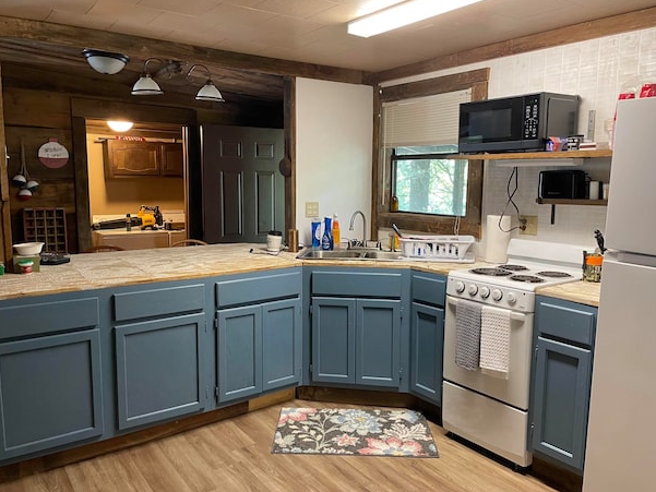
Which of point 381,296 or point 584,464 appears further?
point 381,296

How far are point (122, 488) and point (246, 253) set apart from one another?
63.7 inches

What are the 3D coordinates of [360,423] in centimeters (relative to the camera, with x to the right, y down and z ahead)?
(19, 104, 312)

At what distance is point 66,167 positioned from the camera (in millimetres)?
4435

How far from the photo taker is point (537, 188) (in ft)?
10.4

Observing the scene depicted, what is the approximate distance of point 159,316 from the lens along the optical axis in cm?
278

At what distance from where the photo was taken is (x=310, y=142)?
12.8ft

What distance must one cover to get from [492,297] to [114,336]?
6.22ft

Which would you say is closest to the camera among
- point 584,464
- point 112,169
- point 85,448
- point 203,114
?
point 584,464

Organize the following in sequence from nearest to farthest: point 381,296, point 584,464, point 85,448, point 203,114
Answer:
point 584,464
point 85,448
point 381,296
point 203,114

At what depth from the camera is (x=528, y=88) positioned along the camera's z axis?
10.4ft

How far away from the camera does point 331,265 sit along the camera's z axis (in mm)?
3277

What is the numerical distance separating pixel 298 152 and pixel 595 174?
1.93 meters

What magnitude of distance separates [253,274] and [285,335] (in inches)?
18.0

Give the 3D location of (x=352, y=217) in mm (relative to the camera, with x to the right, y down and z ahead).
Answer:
(186, -221, 4161)

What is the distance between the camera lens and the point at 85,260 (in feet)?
10.6

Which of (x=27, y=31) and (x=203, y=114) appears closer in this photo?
(x=27, y=31)

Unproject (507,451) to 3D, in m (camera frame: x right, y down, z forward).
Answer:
(0.89, 1.03, 2.68)

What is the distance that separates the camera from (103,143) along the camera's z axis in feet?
22.1

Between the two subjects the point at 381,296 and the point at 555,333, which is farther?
the point at 381,296

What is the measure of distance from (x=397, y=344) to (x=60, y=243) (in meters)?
2.98

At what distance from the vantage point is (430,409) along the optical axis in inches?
129

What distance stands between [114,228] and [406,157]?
158 inches
